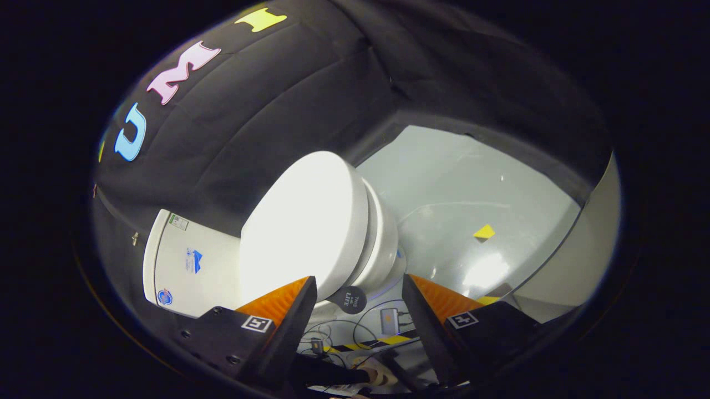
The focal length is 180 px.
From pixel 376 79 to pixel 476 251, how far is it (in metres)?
0.923

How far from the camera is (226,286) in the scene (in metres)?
0.355

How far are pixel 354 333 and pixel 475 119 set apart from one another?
3.235 ft

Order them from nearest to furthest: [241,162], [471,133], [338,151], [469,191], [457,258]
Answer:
[457,258] < [469,191] < [471,133] < [241,162] < [338,151]

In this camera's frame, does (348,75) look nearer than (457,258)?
No

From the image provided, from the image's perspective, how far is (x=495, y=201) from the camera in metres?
0.419

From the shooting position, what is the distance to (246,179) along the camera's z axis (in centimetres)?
79.3

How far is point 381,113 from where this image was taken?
2.812ft

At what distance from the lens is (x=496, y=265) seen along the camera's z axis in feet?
1.071

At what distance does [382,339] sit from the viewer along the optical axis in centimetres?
35.3

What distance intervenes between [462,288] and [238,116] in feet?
3.384

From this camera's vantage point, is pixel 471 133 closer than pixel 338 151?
Yes

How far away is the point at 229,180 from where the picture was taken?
2.450 ft

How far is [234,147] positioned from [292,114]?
313 millimetres

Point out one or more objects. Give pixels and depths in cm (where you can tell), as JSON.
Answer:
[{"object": "pale wall panel", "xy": [577, 260]}, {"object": "small yellow marker", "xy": [484, 232], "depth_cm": 39.8}, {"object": "bowl", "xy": [389, 252]}, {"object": "seat", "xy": [373, 233]}, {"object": "small grey box", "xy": [389, 320], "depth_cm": 38.0}, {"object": "tank", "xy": [186, 262]}]

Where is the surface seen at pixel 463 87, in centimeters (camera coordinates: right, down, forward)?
(39.0, -51.8, 45.7)

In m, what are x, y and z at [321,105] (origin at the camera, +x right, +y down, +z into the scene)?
(-0.175, -0.530, 0.692)

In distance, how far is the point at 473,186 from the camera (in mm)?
493
